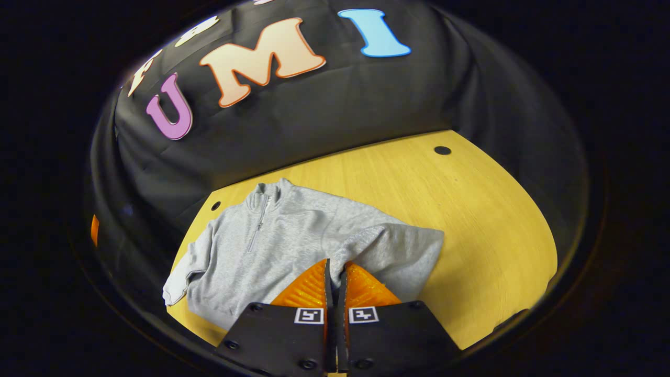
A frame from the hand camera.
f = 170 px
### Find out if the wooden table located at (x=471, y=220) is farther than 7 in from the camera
Yes

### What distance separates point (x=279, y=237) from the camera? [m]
About 0.335 m.

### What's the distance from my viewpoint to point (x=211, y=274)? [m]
Close to 0.298 m.

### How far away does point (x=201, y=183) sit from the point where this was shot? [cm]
Maybe 62.0 cm.

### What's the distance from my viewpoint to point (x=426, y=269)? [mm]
It's 187 mm away.

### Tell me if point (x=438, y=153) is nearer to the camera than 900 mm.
Yes

